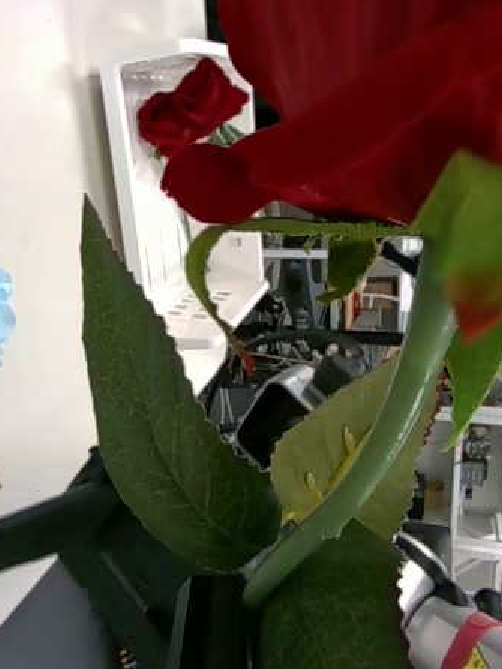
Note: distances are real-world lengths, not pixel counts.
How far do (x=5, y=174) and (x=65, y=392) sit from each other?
0.240 meters

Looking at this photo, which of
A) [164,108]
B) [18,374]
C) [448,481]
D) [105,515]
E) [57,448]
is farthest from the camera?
[448,481]

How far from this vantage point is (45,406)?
2.008 feet

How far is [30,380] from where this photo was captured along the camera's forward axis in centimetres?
58.5

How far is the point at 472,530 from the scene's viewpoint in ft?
19.449

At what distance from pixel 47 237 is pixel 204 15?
59.5 centimetres

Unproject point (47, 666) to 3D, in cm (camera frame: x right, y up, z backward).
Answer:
(-65.1, -106.3, -192.4)

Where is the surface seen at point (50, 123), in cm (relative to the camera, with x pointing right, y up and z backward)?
(-20.5, 21.6, -58.6)

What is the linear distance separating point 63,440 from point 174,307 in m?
0.272

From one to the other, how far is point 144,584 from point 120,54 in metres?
0.564

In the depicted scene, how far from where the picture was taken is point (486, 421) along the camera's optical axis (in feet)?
19.400

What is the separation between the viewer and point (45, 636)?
190.9cm

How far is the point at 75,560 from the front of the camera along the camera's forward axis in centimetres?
25.2

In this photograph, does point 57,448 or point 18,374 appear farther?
point 57,448

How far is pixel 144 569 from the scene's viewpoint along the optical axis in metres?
0.246

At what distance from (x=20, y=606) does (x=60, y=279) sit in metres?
1.534

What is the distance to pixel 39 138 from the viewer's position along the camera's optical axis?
573mm

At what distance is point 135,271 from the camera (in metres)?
0.713

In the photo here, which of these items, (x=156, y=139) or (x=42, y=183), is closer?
(x=42, y=183)

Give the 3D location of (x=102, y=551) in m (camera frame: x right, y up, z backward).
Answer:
(-0.062, -0.090, -0.249)

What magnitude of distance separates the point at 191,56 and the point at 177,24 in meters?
0.248

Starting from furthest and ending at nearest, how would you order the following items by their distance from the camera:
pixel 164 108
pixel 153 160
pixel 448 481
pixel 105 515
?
pixel 448 481, pixel 153 160, pixel 164 108, pixel 105 515

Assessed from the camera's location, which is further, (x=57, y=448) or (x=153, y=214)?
(x=153, y=214)
